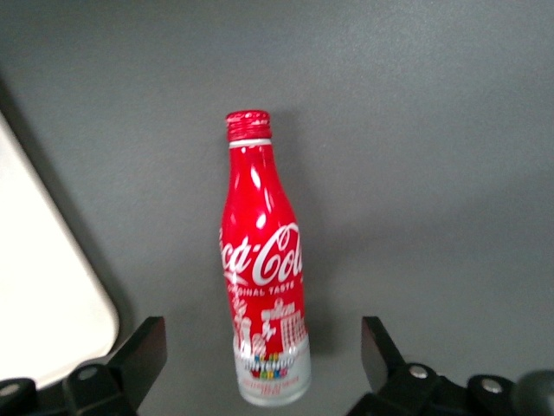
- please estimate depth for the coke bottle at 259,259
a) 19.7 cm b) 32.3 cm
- a
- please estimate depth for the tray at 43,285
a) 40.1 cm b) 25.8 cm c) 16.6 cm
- b
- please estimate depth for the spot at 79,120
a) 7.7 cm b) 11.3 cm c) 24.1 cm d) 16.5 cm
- c
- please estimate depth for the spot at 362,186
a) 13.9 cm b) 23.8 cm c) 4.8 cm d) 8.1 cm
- b
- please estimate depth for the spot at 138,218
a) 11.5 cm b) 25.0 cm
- b
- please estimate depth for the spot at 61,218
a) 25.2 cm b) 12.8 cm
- a
